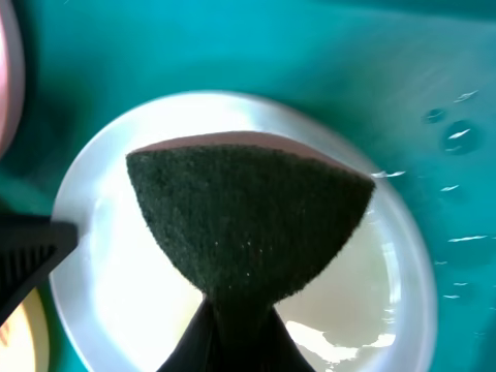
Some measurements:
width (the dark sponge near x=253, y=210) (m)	0.046
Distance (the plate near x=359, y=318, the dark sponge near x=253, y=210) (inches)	4.7
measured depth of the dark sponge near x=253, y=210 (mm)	71
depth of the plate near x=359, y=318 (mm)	159
